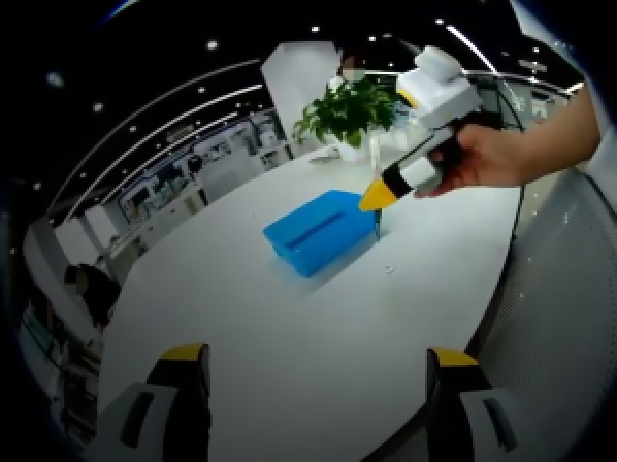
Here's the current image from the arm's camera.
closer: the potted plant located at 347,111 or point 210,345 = Point 210,345
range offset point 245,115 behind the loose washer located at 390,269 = 357.2 centimeters
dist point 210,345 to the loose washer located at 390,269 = 28.3 centimeters
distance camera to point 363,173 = 58.9 centimeters
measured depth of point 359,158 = 72.7 centimeters
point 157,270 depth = 53.7 centimeters
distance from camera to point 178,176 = 381.2 centimeters
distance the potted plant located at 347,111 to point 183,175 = 490.0 centimeters
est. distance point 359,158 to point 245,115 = 460.8 centimeters
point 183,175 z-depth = 386.2 centimeters
